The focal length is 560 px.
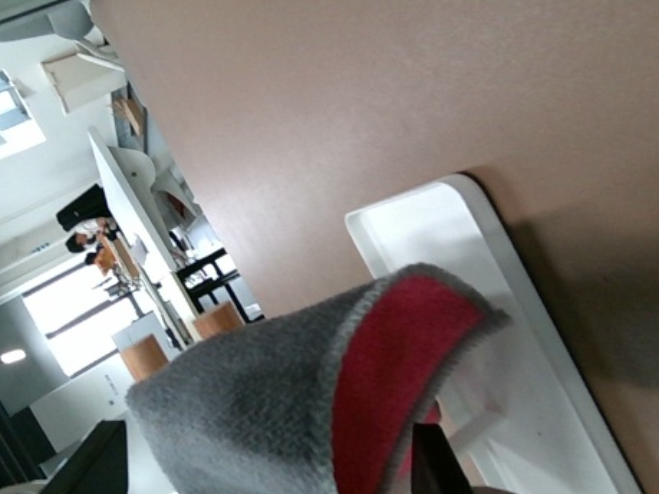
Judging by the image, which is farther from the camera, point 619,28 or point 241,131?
point 241,131

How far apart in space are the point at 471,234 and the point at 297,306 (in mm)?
299

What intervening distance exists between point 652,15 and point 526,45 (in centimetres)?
3.3

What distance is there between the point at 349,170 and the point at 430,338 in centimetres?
13.0

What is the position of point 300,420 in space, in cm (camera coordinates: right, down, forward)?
(-0.7, 4.1, 13.3)

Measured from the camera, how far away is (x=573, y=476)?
228 mm

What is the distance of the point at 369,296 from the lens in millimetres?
142

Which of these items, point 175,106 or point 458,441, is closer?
point 458,441

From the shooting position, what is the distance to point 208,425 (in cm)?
15.9

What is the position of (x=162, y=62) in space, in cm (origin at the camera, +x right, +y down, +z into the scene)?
(-13.8, -15.2, 44.8)

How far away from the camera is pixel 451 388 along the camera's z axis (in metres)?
0.285

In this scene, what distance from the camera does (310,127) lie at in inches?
10.78

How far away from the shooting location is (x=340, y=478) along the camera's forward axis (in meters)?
0.141

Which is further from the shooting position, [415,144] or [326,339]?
[415,144]

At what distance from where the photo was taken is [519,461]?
0.264m

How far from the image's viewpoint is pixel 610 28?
12.1 cm
